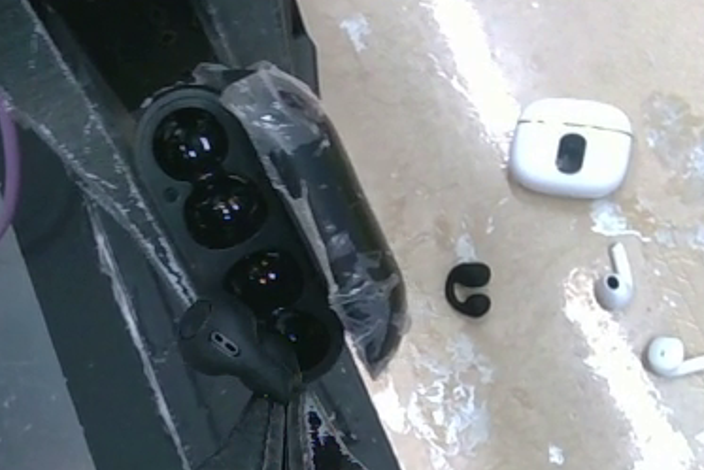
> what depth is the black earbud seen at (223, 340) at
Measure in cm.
13.2 centimetres.
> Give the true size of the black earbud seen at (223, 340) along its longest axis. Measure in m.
0.023 metres.
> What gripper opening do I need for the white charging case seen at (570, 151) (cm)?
5.1 centimetres.
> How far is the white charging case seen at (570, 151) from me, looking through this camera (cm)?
33.9 centimetres.
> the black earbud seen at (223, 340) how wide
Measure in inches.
0.4 inches.
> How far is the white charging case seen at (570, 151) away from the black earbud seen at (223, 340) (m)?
0.262 metres.
